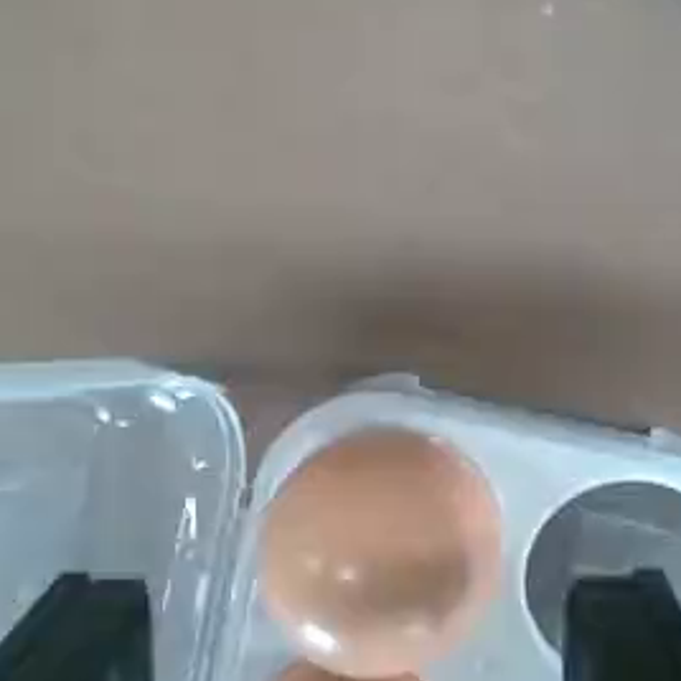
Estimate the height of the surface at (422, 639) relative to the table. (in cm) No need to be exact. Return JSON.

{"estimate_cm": 5}

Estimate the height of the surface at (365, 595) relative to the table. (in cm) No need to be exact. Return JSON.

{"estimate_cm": 6}

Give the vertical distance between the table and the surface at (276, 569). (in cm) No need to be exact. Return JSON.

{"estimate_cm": 6}

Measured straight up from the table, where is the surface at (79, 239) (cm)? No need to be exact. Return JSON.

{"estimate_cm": 0}

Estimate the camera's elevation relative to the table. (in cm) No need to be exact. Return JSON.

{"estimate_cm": 22}

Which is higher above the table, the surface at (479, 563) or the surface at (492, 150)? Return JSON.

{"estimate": "surface at (479, 563)"}

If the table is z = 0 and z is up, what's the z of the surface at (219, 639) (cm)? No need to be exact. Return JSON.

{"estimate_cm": 3}

